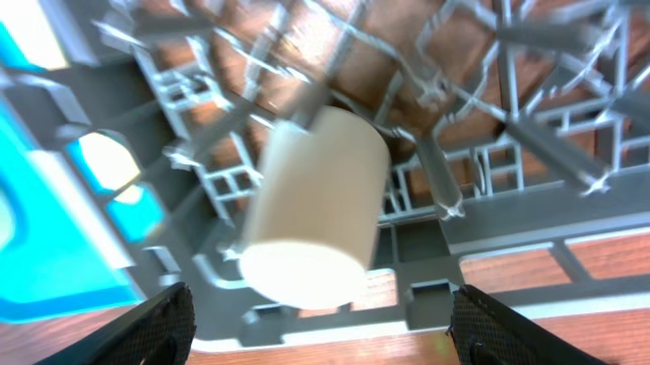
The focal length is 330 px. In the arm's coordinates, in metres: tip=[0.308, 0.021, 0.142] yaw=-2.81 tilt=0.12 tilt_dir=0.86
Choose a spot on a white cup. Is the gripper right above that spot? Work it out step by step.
White cup: pixel (317, 203)
Going straight down, the gripper lands at: (335, 201)
Gap right in the image ≈ -0.009 m
Gap up in the image ≈ 0.000 m
Image right, in the arm's axes = (cos(yaw), sin(yaw)) = (cos(-2.81), sin(-2.81)) = (-0.946, -0.326)
Image up, in the arm's axes = (-sin(yaw), cos(yaw)) = (0.326, -0.946)
Move = gap right × image right + gap up × image up = -0.009 × (-0.946, -0.326) + 0.000 × (0.326, -0.946) = (0.009, 0.003) m
New position = tip + move = (0.308, 0.021) + (0.009, 0.003) = (0.317, 0.024) m
Distance to move = √(0.009² + 0.003²) = 0.009 m
Lined up (within 0.02 m)? 0.009 < 0.02, so yes
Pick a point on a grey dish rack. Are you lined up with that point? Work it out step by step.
Grey dish rack: pixel (488, 219)
Going straight down, the gripper lands at: (335, 201)
Gap right in the image ≈ 0.091 m
Gap up in the image ≈ -0.040 m
Image right, in the arm's axes = (cos(yaw), sin(yaw)) = (cos(-2.81), sin(-2.81)) = (-0.946, -0.326)
Image up, in the arm's axes = (-sin(yaw), cos(yaw)) = (0.326, -0.946)
Move = gap right × image right + gap up × image up = 0.091 × (-0.946, -0.326) + (-0.040) × (0.326, -0.946) = (-0.099, 0.008) m
New position = tip + move = (0.308, 0.021) + (-0.099, 0.008) = (0.209, 0.029) m
Distance to move = √((-0.099)² + 0.008²) = 0.099 m
Lined up (within 0.02 m)? 0.099 ≥ 0.02, so no
